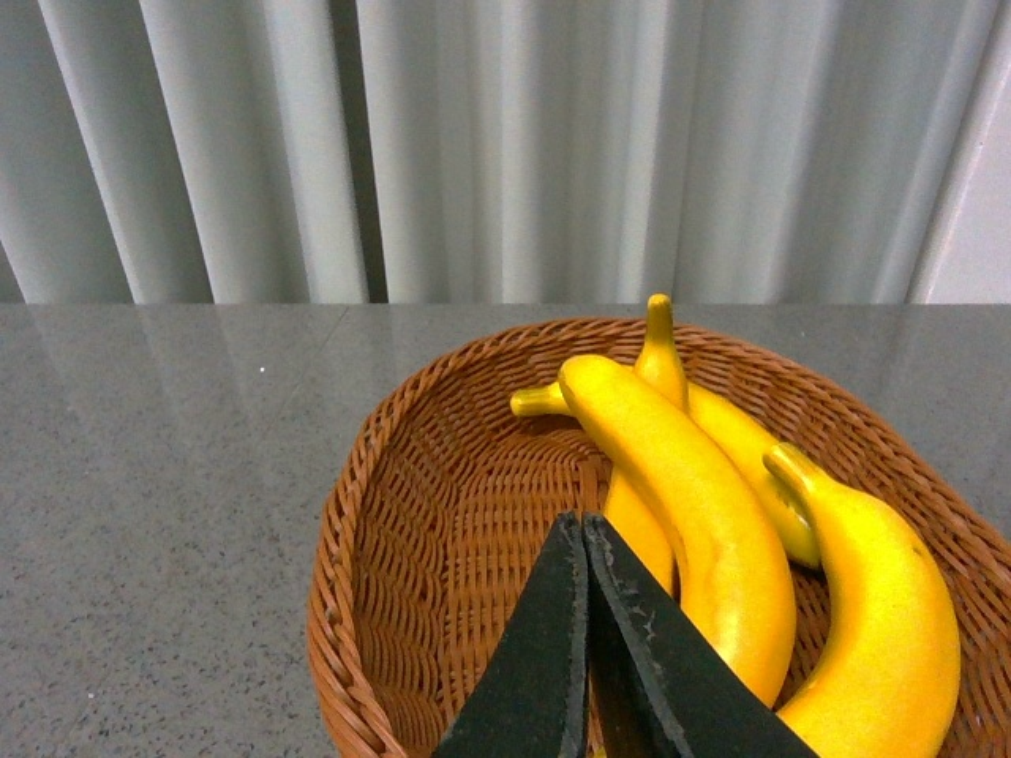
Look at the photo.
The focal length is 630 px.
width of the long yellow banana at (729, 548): 0.04 m
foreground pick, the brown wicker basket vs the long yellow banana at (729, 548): the long yellow banana
